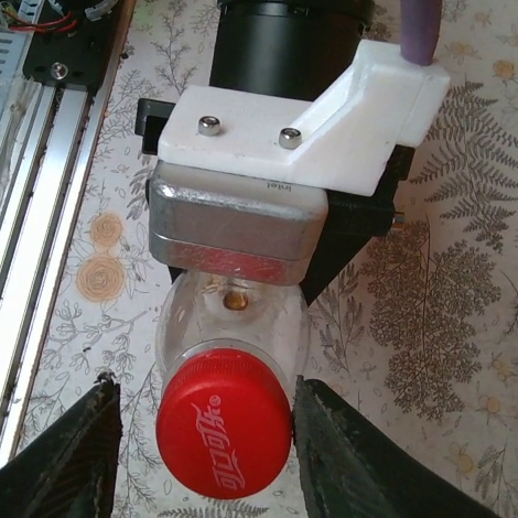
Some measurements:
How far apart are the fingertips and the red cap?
0.7 centimetres

